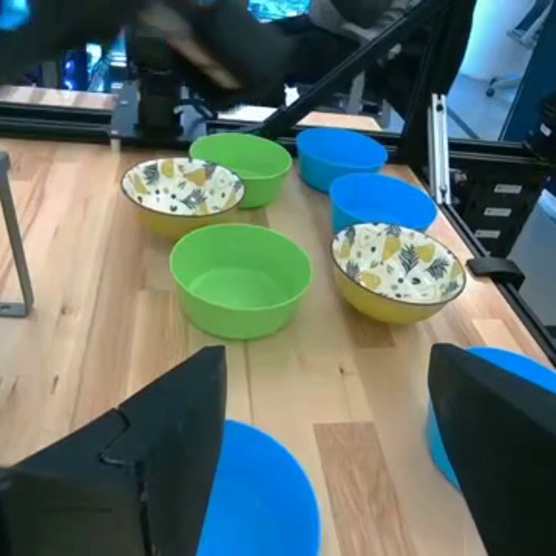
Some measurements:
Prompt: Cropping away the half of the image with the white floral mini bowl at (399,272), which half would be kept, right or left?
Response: Left.

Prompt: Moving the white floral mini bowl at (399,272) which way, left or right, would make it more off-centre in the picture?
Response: Right.

